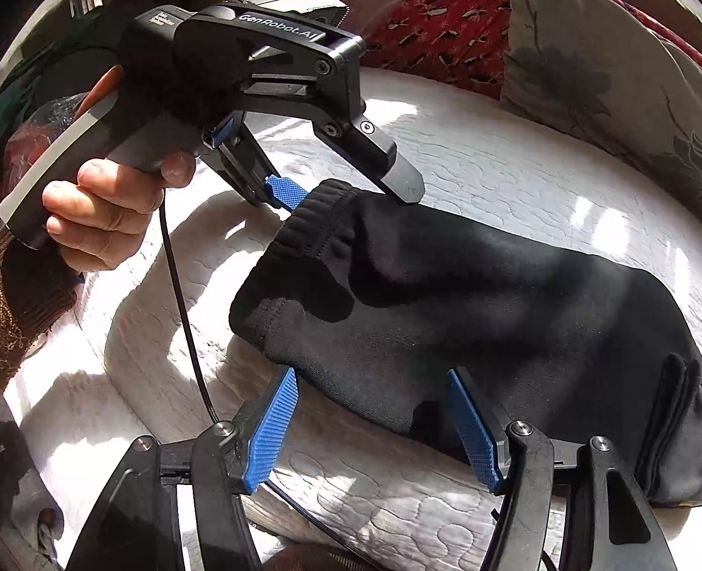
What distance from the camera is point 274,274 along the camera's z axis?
0.15 m

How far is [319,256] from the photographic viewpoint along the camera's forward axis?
15.6 centimetres

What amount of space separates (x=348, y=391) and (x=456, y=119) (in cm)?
33.2

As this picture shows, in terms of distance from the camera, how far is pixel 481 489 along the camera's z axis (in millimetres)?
115

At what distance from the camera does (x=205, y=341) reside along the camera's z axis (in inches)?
7.16

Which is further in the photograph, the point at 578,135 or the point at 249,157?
the point at 578,135

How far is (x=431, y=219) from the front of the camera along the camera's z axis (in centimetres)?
16.4

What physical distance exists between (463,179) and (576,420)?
0.21 meters

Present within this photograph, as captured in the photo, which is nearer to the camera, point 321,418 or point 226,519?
point 226,519

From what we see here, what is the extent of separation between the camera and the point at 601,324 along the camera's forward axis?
12.5 cm

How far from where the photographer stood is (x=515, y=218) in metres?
0.20

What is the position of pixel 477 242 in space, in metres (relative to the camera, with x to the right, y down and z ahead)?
(0.071, -0.025, 0.154)

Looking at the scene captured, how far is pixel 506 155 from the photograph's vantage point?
10.00 inches

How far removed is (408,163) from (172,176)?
0.369ft

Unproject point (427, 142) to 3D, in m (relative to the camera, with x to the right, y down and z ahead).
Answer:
(0.076, -0.146, 0.267)

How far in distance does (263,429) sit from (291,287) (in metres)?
0.08

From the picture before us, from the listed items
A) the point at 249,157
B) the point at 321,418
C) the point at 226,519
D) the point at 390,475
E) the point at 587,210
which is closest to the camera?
the point at 226,519
